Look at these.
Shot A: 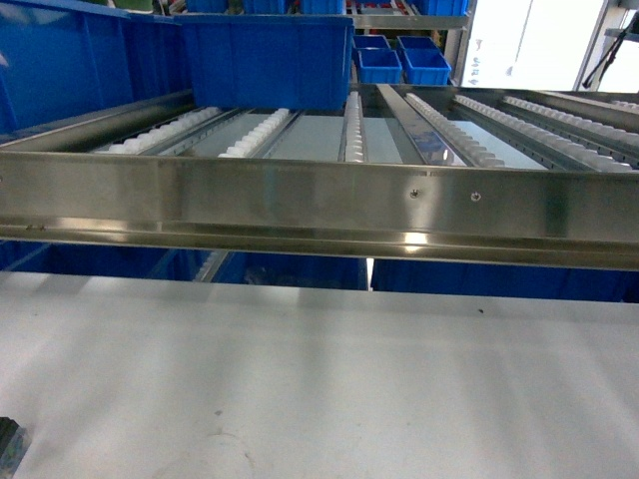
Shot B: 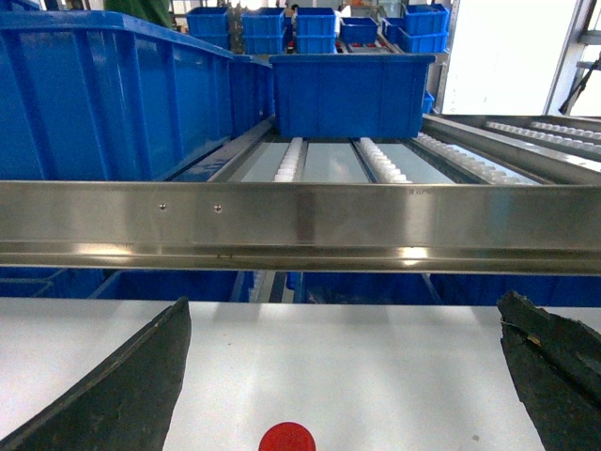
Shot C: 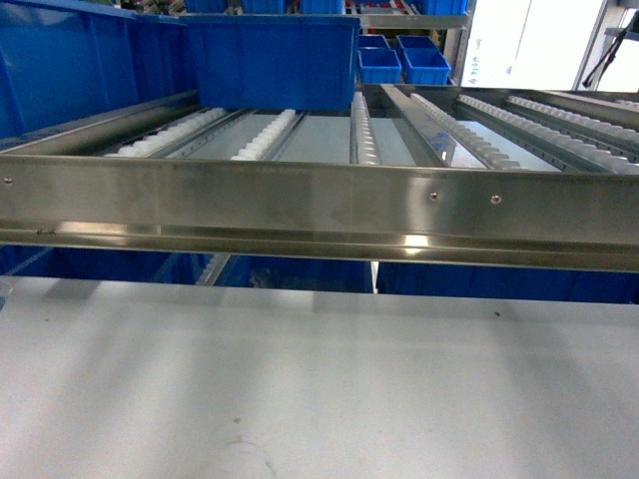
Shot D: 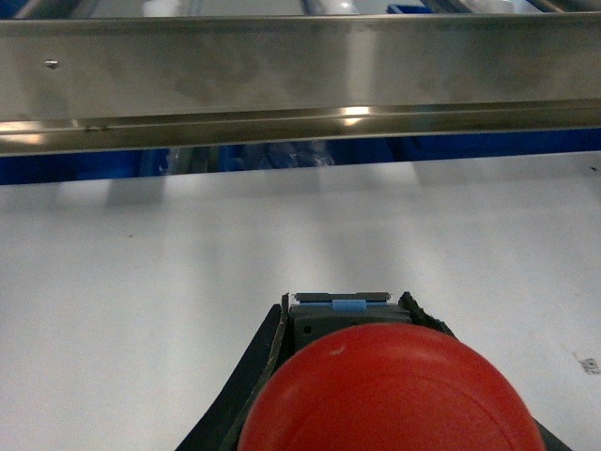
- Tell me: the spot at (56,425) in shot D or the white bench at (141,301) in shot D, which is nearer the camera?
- The spot at (56,425) in shot D
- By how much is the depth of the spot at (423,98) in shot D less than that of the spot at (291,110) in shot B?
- 53.8 centimeters
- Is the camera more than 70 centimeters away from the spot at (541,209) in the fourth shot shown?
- No
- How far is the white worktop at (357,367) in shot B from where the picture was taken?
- 39.4 centimeters
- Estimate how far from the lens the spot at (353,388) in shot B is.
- 37.2 centimeters
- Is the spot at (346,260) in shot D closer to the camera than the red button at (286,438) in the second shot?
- No
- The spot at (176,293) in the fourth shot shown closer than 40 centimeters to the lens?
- Yes
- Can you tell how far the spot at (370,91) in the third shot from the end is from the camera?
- 81.8 centimeters
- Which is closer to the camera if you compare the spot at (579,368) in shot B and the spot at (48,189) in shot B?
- The spot at (579,368) in shot B
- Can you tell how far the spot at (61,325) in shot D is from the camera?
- 30.9 centimeters
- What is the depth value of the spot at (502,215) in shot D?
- 39.9 centimeters
